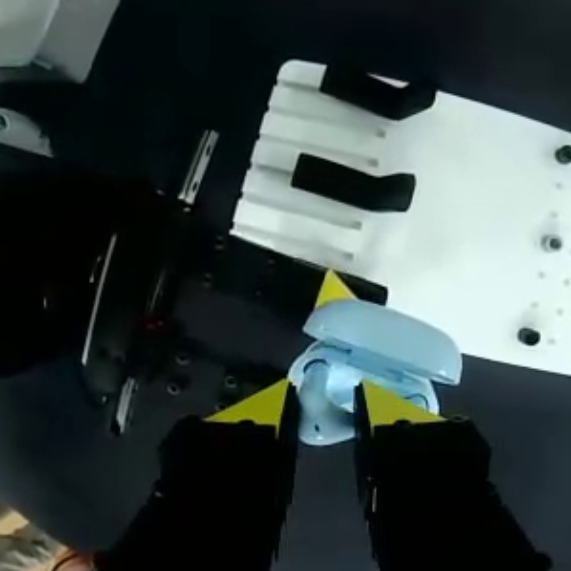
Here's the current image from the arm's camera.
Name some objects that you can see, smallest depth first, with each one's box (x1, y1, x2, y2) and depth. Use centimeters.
- black plastic part: [290, 153, 416, 212]; 22.5 cm
- black plastic part: [319, 65, 437, 120]; 22.9 cm

